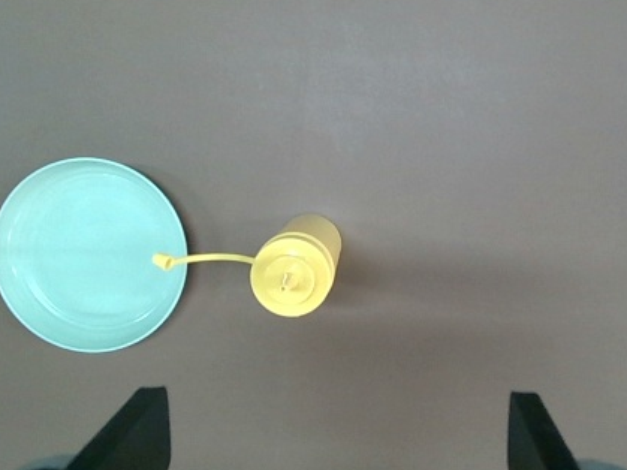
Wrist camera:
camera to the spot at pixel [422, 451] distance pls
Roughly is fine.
25 in
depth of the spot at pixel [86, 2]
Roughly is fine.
24 in
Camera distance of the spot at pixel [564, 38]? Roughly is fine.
22 in
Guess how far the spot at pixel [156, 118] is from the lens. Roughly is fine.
24 in
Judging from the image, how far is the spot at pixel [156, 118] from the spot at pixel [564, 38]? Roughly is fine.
17 in
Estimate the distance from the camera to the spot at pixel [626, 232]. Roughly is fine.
22 in
